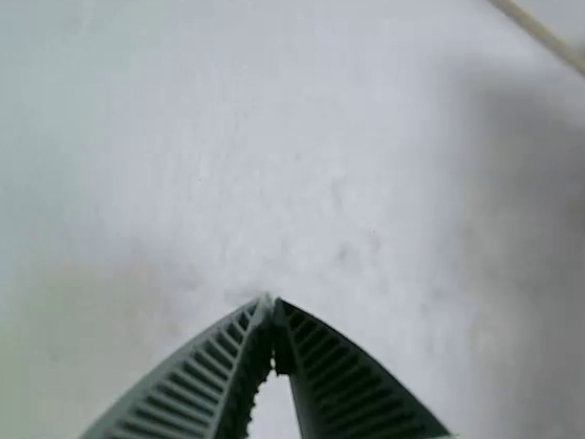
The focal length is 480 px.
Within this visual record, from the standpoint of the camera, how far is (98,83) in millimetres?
238

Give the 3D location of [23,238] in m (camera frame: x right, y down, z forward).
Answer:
(-0.121, 0.008, 0.214)

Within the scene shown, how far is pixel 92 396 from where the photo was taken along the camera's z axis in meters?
0.194

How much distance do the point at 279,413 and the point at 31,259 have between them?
5.00 inches

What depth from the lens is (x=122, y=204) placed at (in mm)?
218

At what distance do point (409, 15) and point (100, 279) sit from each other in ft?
0.657

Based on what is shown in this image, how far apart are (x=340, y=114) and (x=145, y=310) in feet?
0.417

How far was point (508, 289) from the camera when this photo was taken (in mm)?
206

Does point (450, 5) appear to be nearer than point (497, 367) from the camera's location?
No

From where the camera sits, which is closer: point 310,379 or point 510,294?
point 310,379

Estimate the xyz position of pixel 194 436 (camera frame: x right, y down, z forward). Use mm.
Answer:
(-17, 37, 82)

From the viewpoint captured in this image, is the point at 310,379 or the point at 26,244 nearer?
the point at 310,379

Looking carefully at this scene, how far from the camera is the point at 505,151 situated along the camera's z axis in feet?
0.733

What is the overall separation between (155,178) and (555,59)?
0.666 feet

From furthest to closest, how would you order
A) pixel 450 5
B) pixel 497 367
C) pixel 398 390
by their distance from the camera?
pixel 450 5 > pixel 497 367 > pixel 398 390

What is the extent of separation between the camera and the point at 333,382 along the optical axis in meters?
0.096

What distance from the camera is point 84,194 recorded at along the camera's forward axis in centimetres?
22.0

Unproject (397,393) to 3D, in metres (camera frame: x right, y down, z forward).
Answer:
(0.020, 0.033, 0.091)

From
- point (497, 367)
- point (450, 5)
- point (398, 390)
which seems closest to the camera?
point (398, 390)

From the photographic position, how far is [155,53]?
0.242 meters

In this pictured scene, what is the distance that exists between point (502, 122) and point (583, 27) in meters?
0.070

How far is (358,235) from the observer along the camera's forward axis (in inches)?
8.38

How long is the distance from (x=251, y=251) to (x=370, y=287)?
5.4 cm
